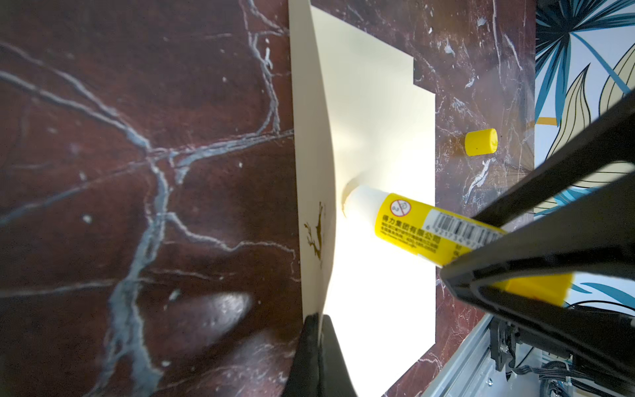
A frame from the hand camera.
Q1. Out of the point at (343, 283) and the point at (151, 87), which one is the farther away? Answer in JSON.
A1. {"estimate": "point at (343, 283)"}

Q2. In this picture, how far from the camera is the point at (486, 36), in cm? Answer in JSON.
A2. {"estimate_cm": 29.3}

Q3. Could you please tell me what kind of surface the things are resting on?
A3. They are on a glossy, dark reddish-brown surface with pale, marble-like veins.

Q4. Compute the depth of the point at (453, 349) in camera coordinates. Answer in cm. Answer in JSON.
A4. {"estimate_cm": 24.4}

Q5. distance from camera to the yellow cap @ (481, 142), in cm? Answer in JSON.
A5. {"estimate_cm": 24.3}

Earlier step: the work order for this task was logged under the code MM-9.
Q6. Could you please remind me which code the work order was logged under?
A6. It was MM-9.

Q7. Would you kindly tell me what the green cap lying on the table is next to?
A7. The cap lying on the table is actually yellow rather than green, and it is near the cream-coloured paper item.

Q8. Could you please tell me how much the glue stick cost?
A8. Sorry, the photo can't show its price.

